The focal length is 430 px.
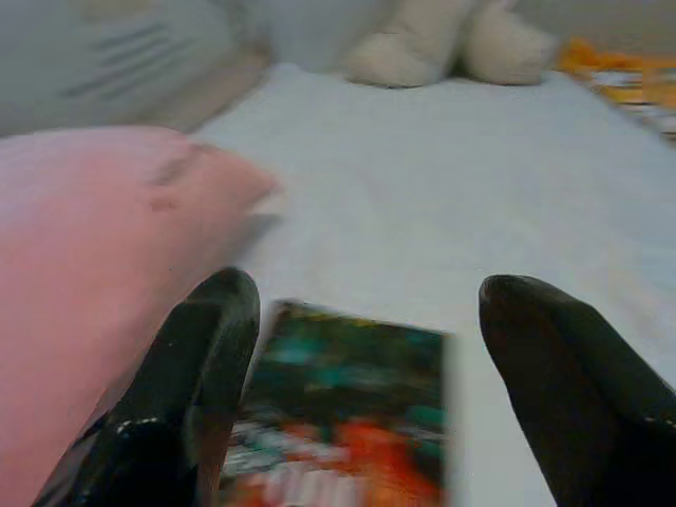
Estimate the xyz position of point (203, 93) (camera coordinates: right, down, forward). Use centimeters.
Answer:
(-26.8, -31.5, 86.5)

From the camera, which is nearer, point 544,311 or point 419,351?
point 544,311

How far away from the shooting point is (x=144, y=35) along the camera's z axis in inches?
27.57

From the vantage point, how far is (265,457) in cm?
24.9

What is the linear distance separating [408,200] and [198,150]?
26.8 centimetres

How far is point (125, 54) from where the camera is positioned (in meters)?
0.649

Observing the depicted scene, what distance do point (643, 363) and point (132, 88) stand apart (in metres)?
0.748

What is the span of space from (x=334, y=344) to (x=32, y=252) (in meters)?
0.199

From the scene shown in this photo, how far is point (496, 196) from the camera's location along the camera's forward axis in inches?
21.48

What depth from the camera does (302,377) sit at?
0.297 meters

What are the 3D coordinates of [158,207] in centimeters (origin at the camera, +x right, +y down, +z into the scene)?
(-12.2, -2.9, 29.5)

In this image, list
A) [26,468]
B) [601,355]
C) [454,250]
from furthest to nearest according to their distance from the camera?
[454,250] → [26,468] → [601,355]

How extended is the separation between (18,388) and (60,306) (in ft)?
0.145

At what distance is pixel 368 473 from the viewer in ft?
0.809

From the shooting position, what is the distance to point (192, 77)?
2.777 feet

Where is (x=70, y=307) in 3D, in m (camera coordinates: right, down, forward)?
(-0.139, 0.030, 0.225)

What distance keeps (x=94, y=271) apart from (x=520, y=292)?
23.4 centimetres

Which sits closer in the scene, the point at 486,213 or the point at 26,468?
the point at 26,468

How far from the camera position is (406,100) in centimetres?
89.5

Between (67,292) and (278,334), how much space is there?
0.146 m

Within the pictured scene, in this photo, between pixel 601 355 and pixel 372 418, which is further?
pixel 372 418

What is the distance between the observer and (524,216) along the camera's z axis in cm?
50.7

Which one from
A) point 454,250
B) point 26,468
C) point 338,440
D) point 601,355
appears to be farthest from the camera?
point 454,250
